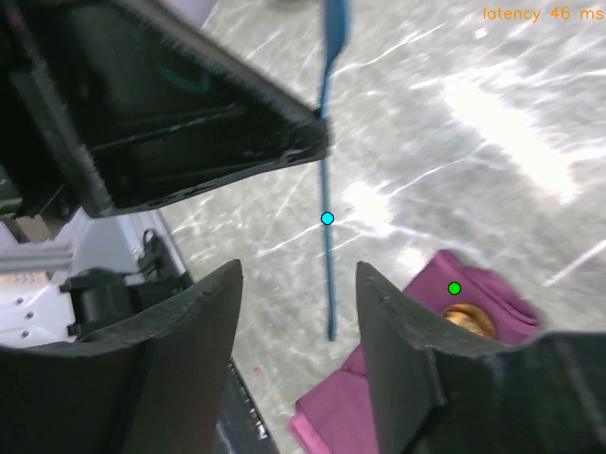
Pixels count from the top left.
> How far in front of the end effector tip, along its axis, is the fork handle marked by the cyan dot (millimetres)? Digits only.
170
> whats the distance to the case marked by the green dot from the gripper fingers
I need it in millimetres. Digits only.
186
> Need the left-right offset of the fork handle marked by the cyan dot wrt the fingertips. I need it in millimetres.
right 21
